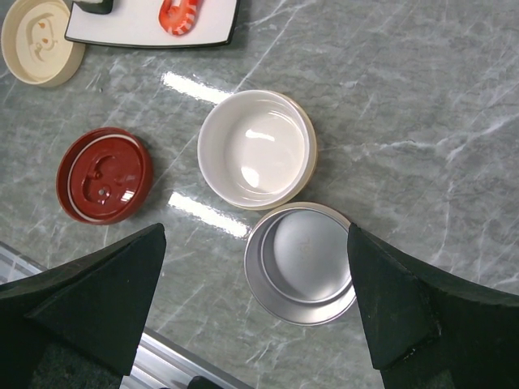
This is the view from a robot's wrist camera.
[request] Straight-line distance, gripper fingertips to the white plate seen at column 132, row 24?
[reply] 34.5 cm
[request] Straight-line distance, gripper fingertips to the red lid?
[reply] 30.4 cm
